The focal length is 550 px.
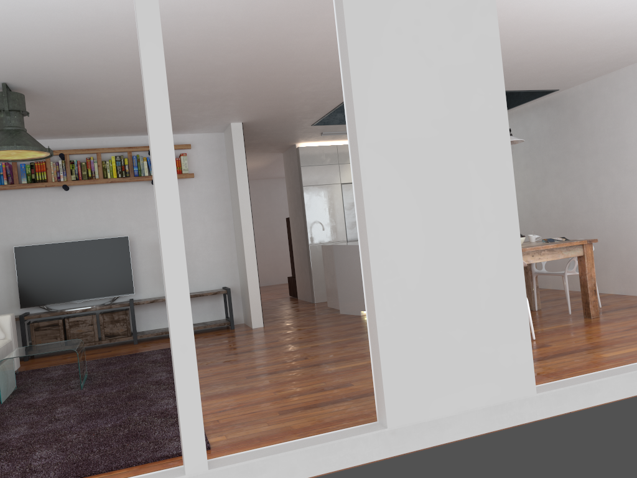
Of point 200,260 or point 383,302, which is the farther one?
point 200,260

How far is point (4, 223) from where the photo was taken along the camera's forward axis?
20.9 ft

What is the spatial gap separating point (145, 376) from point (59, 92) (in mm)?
2556

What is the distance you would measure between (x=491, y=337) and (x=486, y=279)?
27 cm

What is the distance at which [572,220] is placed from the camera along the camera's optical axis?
6.91 m

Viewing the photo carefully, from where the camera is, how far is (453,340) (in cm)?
251

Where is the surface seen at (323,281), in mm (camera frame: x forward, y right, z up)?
(8600, 82, -655)

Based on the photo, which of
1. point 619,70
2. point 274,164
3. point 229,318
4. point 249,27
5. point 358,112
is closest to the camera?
point 358,112

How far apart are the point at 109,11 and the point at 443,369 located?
280 cm

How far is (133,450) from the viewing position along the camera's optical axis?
288 centimetres

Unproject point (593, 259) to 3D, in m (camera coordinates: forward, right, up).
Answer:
(5.17, 2.57, -0.20)

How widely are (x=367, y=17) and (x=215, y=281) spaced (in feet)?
17.0

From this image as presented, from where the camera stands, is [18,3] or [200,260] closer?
[18,3]

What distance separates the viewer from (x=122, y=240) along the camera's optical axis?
6587 mm

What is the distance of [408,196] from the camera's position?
2.46 metres

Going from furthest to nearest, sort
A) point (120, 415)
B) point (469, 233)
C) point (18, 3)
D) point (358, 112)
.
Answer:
point (120, 415) → point (18, 3) → point (469, 233) → point (358, 112)

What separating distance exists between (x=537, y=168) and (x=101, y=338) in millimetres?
5934

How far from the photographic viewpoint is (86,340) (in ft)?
20.8

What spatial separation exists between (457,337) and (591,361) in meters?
1.74

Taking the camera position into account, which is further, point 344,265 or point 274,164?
point 274,164

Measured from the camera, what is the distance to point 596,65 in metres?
5.79

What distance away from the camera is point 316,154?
8.63 m

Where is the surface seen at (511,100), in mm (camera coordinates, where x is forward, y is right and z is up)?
(7556, 2646, 1896)
